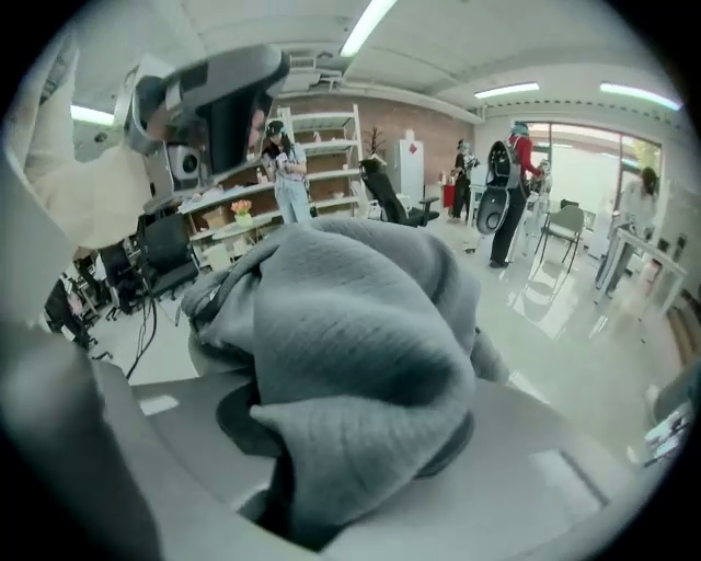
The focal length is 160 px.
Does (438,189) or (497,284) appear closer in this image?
(497,284)

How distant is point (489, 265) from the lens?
1.53 m

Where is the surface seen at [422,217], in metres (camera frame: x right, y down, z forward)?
(0.765, -0.611, 1.586)

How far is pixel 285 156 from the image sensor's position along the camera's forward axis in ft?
4.39

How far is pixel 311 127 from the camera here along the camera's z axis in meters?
2.18

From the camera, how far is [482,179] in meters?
1.64

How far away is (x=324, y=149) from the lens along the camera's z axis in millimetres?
2309

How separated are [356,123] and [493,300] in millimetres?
2794

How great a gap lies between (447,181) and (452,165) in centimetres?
55.0

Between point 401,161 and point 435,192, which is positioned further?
point 435,192

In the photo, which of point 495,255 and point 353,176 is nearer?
point 495,255

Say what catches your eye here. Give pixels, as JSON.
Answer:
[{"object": "grey cloth", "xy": [351, 330]}]

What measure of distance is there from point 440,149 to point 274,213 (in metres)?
4.04

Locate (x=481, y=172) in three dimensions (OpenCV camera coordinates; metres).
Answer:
(1.738, -1.358, 1.612)

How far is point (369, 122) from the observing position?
2492mm

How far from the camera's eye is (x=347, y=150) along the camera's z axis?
255.6cm

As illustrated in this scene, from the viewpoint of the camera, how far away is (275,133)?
4.163 feet

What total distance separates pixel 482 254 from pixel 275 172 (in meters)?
2.58
